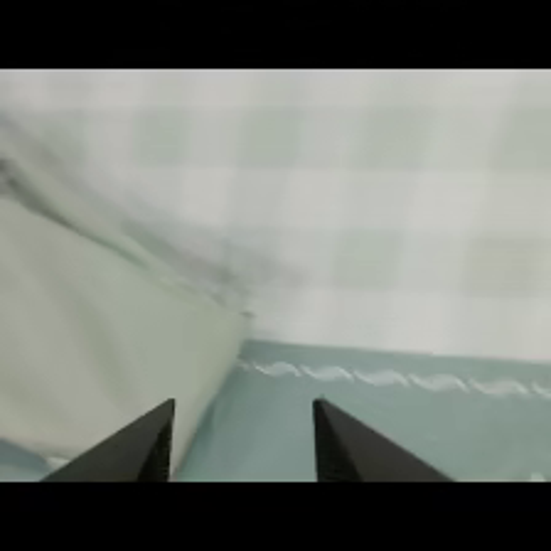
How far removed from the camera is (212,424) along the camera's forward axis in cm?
40.6

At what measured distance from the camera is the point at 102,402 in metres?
0.388

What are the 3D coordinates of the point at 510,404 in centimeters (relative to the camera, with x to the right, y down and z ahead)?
(16.5, 6.0, 34.4)

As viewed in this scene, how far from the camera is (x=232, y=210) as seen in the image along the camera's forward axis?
0.390 m

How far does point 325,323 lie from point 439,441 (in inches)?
4.06

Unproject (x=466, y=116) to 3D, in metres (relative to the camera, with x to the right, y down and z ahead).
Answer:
(0.135, -0.113, 0.336)

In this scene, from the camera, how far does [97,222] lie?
0.401 m

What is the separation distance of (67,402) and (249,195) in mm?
191

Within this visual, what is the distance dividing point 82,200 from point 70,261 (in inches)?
1.97

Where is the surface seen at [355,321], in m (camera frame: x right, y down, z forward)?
(0.076, 0.010, 0.369)

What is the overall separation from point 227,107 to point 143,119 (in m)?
0.064

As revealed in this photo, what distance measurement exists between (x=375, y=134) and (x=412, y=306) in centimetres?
11.1

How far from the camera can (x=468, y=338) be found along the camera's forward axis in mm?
348

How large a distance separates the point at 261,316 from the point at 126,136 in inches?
6.49

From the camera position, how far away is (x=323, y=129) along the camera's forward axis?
0.364 meters

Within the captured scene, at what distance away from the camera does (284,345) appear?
0.385m

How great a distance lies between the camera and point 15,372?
396mm

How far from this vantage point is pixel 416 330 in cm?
35.7
